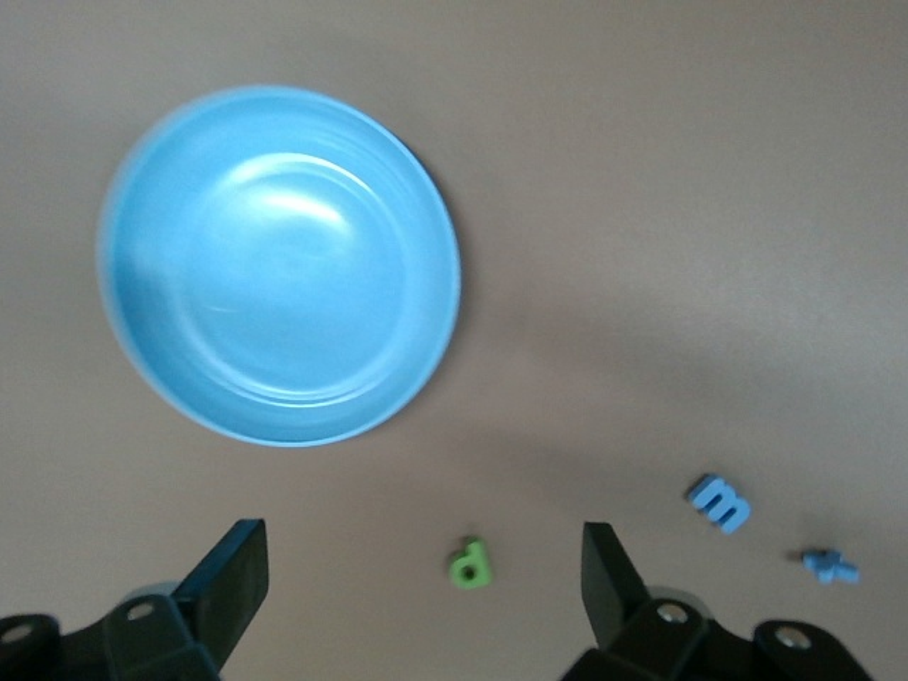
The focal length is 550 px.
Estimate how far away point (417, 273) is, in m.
0.32
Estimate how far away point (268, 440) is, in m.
0.33
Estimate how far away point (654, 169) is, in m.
0.32
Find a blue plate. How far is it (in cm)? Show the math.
Location: (278, 263)
Edge pixels: (100, 266), (458, 266)
Size in pixels = 458 - 100 = 358 px
Actual size ≈ 19.9 cm
Depth = focal length * actual size / size in pixels = 550 * 19.9 / 358 = 30.6 cm
